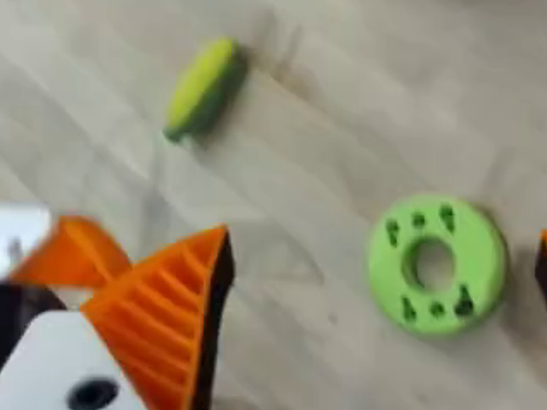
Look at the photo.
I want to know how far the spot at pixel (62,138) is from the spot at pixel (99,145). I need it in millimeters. 54
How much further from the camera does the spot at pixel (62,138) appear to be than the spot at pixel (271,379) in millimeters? 172
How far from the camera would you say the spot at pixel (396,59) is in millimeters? 429
